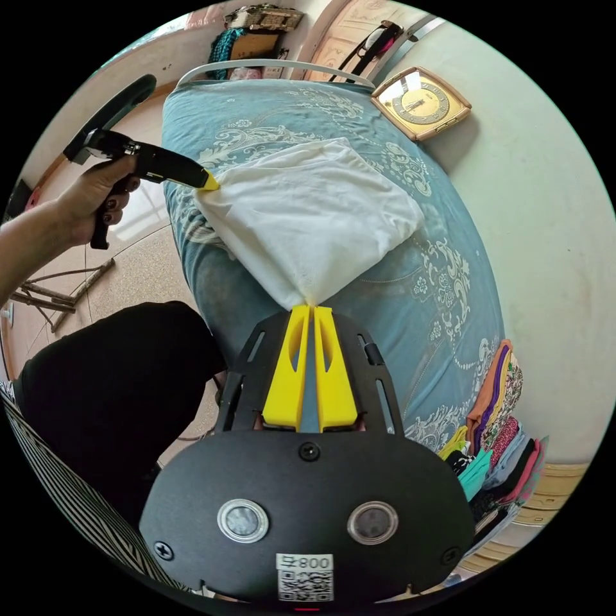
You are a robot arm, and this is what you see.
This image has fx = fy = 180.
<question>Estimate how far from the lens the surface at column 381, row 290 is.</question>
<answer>That's 35.2cm.</answer>
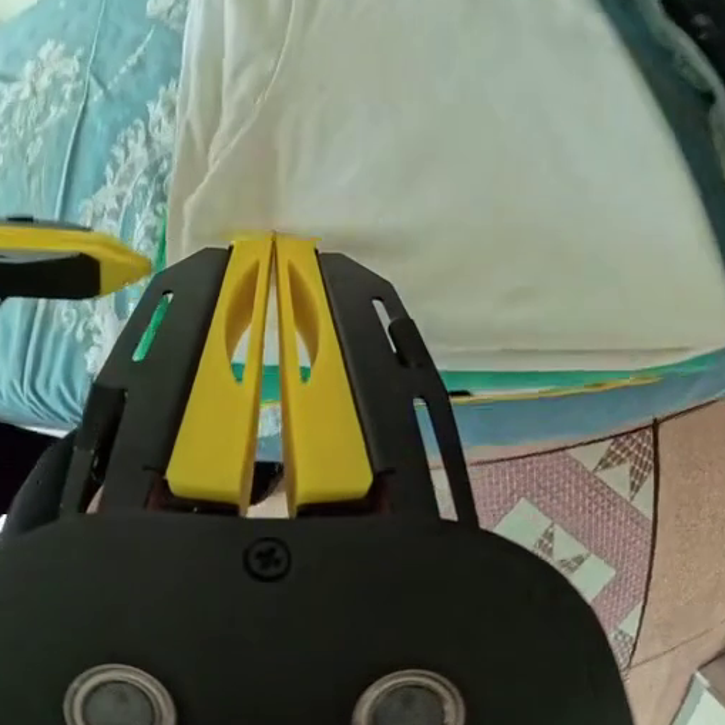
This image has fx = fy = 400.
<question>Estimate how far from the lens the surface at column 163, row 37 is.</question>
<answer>That's 42.2cm.</answer>
